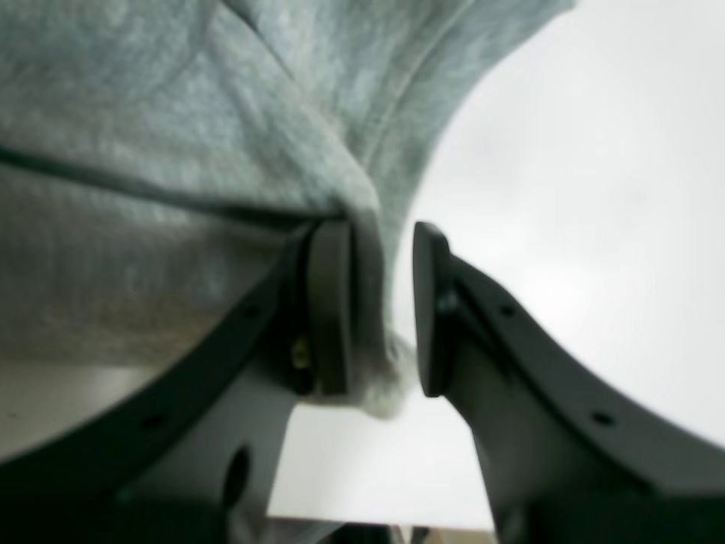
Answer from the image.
Operator: Distance of point 649,200 from the lens?
Robot: roughly 165 mm
Operator: What is the distance between the camera and point 565,51?
Robot: roughly 146 mm
Operator: Find the depth of point 568,187.
Robot: roughly 158 mm
Operator: Figure out whether point 590,251 or point 33,338 is nearer the camera.
Robot: point 33,338
Operator: Looking at this photo, what's the depth of point 328,183?
Robot: roughly 115 mm
